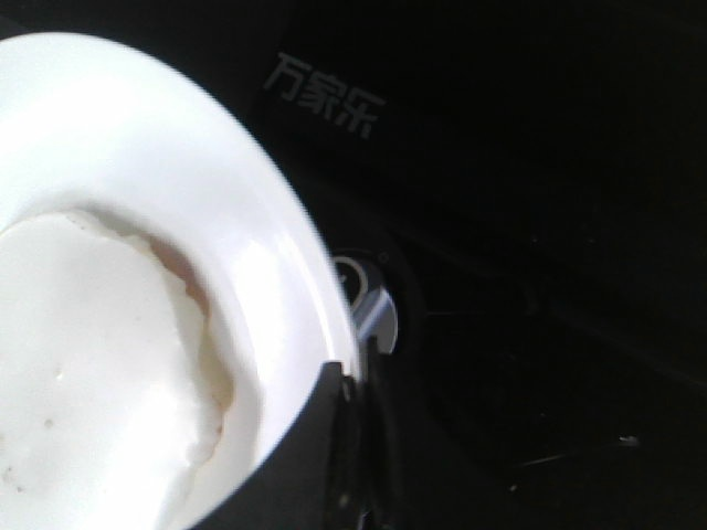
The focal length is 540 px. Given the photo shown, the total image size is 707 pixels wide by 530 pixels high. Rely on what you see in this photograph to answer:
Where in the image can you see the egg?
[88,354]

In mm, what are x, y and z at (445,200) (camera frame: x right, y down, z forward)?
(32, -17, 182)

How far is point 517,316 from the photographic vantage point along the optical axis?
0.574 ft

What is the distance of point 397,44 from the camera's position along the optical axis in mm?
189

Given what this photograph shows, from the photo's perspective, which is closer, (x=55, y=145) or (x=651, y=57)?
(x=55, y=145)

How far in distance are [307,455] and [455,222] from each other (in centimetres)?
12.2

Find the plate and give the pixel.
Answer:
(165, 166)

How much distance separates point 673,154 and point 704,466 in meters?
0.09

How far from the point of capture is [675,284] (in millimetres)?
166

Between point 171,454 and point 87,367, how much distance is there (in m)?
0.03

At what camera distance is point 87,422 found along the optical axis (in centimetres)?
13.2

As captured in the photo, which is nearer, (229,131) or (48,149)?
(229,131)

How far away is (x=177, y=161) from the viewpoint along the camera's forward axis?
0.13 m

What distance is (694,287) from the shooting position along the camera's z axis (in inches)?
6.48

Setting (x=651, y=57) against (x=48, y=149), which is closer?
(x=48, y=149)

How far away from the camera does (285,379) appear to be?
12.2 cm

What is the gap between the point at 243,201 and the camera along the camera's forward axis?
12.2cm

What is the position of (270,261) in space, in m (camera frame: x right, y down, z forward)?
(-0.018, 0.002, 0.122)

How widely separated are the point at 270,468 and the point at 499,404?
0.396 feet
